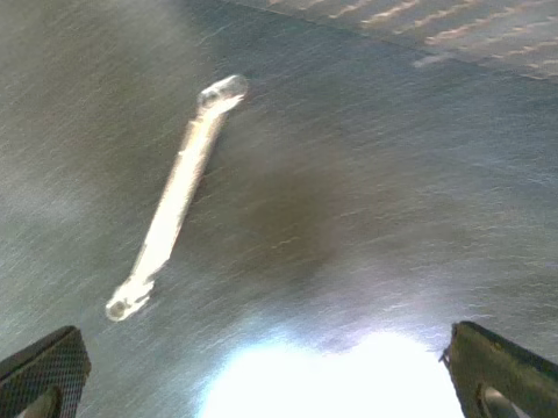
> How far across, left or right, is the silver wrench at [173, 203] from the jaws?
left: 8.1 cm
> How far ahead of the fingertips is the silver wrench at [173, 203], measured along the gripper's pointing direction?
19.8 cm
